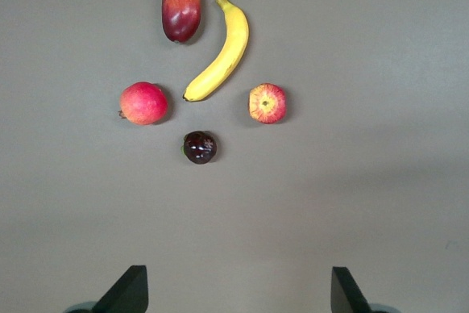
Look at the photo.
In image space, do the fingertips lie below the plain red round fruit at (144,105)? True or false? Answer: true
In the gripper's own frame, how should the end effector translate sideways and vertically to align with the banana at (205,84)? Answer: 85 mm to the left / 169 mm up
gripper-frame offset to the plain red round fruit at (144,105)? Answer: 185 mm to the left / 131 mm up / 380 mm forward
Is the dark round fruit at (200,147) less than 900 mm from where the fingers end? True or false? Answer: true
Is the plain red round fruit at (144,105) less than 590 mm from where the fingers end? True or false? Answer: true
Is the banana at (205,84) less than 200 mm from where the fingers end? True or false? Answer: false
